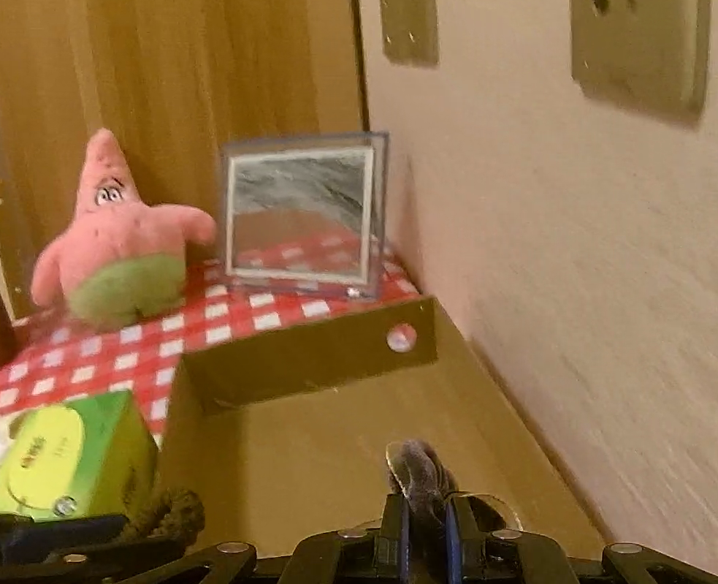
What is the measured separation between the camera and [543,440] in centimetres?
35.0

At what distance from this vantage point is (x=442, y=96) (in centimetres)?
43.7

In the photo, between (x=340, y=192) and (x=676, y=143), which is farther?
(x=340, y=192)

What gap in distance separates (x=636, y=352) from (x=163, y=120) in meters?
0.656

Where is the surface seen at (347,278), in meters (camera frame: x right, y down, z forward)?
(-0.013, -0.015, 0.597)

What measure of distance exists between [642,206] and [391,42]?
0.411 meters

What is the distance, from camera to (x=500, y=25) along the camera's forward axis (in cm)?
30.4

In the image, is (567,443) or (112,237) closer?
(567,443)

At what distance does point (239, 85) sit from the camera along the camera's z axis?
0.690 meters

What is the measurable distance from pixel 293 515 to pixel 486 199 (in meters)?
0.259

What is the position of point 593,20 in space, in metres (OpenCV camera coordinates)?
(0.097, -0.124, 0.204)

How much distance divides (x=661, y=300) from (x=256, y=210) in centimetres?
50.4

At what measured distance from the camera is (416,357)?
46.7cm

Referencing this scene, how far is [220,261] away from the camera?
66.5cm

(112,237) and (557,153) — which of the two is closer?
(557,153)

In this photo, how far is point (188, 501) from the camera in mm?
198

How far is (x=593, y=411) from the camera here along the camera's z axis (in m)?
0.280

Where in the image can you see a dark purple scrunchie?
(421,481)
